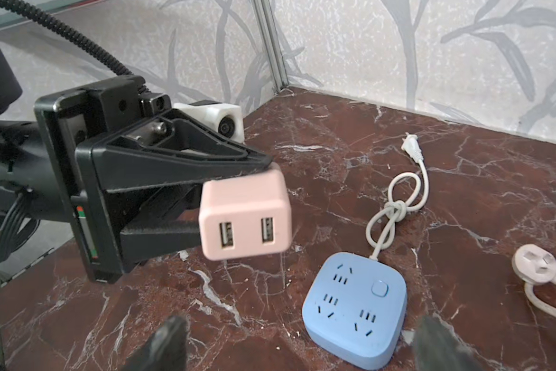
Operator: Should a claim that the blue socket block near (353, 309) takes up less space than the pink plug near (246, 210) be corrected?
Robot: Yes
Operator: If the pink plug near (246, 210) is struck on the side facing toward the blue socket block near (353, 309), which way does it get knocked from the camera's view, right or left?
Robot: Left
Operator: If the image is turned a quarter turn counterclockwise, does the pink plug near (246, 210) end up higher or lower than the blue socket block near (353, 309)?
Robot: Lower
Operator: Suppose someone stood far beyond both objects, looking straight back toward the camera. Which would be farther from them, the blue socket block near (353, 309) or the pink plug near (246, 210)?
Robot: The pink plug
